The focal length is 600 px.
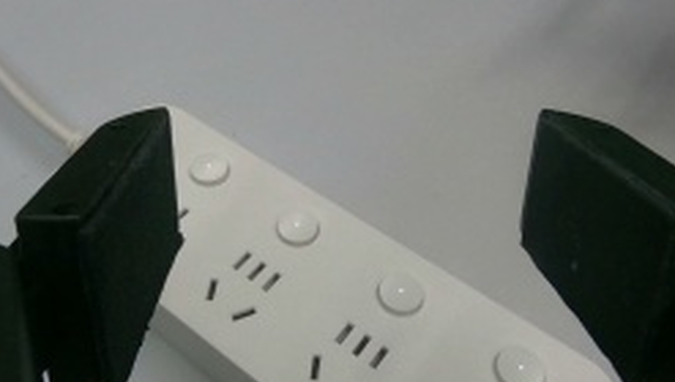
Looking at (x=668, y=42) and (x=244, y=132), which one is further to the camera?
(x=668, y=42)

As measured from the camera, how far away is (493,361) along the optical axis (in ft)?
0.60

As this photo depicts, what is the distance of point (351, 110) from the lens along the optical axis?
0.29 meters

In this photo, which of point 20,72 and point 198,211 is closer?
point 198,211

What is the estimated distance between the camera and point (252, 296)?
193 mm

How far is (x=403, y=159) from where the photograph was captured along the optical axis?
0.895ft

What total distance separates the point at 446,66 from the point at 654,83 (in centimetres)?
10.7

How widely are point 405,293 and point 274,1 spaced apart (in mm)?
216

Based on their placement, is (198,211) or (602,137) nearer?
(602,137)

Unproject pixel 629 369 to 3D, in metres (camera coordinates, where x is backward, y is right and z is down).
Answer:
(-0.085, 0.041, 0.025)

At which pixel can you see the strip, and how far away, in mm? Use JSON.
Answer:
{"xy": [373, 342], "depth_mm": 185}

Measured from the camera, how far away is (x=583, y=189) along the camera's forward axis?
9.4cm

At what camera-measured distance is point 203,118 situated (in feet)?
0.93

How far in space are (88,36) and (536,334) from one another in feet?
0.88

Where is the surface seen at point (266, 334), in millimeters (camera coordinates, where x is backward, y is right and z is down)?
(-185, -22, 45)

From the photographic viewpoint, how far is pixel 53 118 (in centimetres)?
25.1

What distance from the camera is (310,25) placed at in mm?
331

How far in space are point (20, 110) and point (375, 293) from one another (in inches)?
7.86
